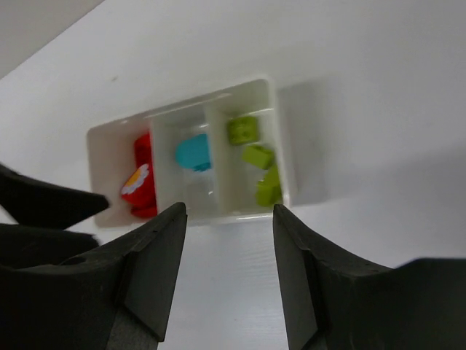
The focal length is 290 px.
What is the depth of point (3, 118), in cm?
63.4
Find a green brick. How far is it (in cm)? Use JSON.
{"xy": [256, 154], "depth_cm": 34.0}
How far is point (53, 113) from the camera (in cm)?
55.9
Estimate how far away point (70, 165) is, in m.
0.537
